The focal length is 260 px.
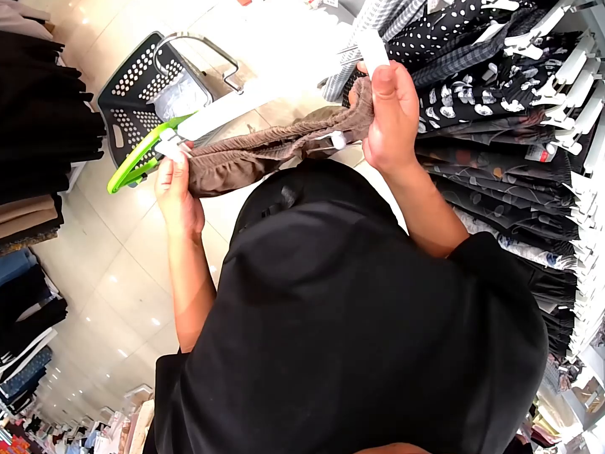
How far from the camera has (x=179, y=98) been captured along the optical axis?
1.057m

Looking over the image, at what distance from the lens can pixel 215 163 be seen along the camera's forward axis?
13.08 inches

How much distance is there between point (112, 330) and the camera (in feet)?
5.370

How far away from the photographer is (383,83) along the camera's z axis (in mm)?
212

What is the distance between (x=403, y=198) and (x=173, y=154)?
1.002 ft

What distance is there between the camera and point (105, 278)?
4.840ft

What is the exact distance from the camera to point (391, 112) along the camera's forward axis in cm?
22.6

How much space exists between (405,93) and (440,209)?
0.507 ft

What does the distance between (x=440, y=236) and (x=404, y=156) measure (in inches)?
5.09

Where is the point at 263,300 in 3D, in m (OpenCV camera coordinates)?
(-0.038, 0.073, 0.248)

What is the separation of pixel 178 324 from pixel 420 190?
0.409 m

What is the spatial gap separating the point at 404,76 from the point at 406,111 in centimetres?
3.8

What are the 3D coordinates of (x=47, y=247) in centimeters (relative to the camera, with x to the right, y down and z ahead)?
(-214.4, 21.1, 138.7)

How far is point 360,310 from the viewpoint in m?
0.198

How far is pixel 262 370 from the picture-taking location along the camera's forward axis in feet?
0.598

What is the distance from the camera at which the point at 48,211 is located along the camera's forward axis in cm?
87.2

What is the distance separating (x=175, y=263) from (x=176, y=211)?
0.083 meters

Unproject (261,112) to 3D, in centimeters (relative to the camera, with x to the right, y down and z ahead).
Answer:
(-20.2, -57.6, 121.2)
